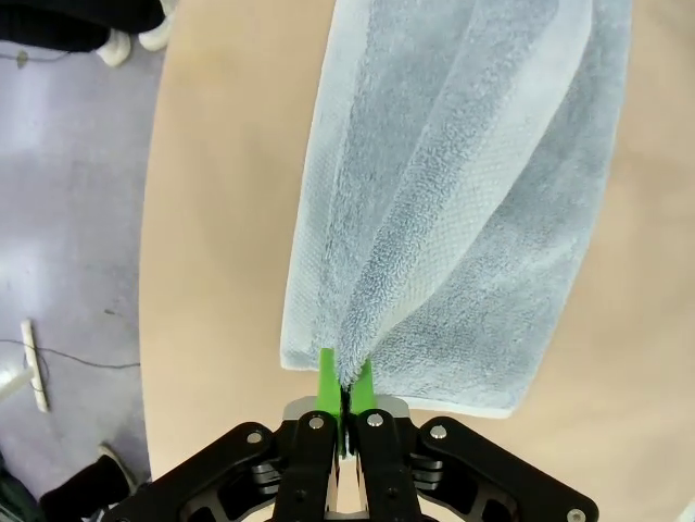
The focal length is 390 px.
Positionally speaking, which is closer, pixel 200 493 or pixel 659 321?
pixel 200 493

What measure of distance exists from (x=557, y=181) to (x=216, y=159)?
0.642ft

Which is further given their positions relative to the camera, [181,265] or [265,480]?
[181,265]

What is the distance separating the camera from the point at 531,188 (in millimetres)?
199

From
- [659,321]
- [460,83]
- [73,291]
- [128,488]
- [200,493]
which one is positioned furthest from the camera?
[128,488]

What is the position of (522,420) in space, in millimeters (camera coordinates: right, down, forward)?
(124, 107, 243)

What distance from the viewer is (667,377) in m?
0.229

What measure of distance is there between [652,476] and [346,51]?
441mm

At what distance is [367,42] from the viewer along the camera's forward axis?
0.619 ft

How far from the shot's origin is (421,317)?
0.221 m

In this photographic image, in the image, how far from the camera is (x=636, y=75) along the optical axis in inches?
6.95

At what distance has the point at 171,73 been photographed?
7.92 inches

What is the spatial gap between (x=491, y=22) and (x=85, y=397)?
1889 mm

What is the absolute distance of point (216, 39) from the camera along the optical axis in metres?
0.194

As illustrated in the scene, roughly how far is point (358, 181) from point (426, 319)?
0.283 feet

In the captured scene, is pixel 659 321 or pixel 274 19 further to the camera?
pixel 659 321

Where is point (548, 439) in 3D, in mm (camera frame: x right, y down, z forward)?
(151, 128, 247)

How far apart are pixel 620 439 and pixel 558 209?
0.682 feet

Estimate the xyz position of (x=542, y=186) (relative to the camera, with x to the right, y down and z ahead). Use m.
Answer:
(0.109, -0.045, 0.199)

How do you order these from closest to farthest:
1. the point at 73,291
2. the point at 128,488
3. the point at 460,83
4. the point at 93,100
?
the point at 460,83 → the point at 93,100 → the point at 73,291 → the point at 128,488

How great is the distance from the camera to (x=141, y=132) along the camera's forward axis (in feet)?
3.559

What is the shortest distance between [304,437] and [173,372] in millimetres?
195

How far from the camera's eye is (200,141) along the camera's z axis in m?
0.211
